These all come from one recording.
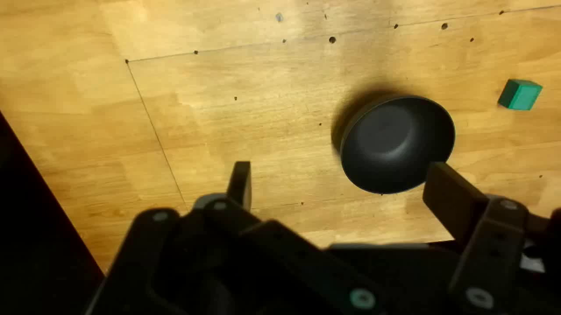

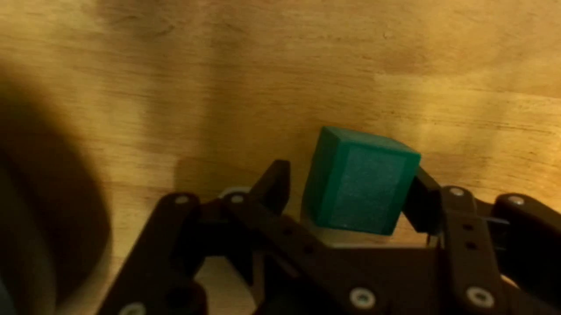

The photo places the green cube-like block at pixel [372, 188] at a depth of 139 mm.
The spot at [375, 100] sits 163 mm from the camera.
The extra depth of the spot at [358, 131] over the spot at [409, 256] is 74 mm.
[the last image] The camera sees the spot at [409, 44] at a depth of 157 mm.
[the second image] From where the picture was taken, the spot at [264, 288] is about 99 mm away.
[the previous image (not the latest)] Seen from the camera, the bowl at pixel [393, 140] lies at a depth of 556 mm.
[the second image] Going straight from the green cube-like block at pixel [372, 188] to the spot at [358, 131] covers 38 mm.
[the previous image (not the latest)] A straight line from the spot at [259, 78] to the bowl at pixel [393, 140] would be 254 mm long.
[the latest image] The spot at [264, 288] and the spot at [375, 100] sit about 108 mm from each other.
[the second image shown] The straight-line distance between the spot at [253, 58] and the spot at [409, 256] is 110 mm.
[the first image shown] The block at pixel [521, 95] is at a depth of 503 mm.
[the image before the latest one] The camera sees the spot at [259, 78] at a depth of 504 mm.
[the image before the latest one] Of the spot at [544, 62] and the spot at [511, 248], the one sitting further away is the spot at [544, 62].
